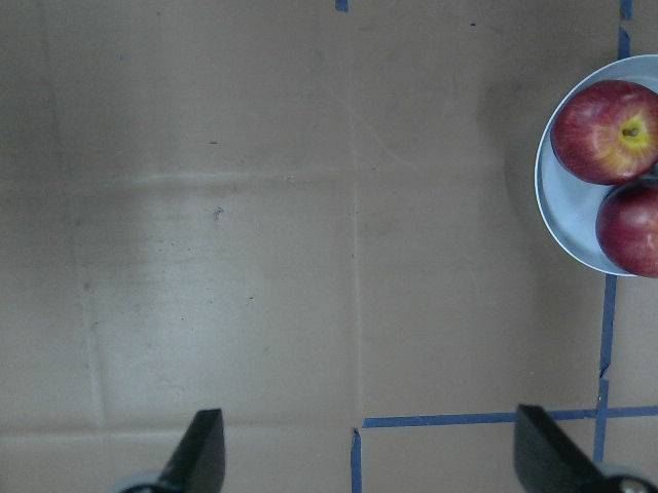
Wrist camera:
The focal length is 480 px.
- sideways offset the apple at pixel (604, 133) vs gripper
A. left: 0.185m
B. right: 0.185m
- B
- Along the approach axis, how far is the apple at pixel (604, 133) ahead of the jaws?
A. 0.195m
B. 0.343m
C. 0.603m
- A
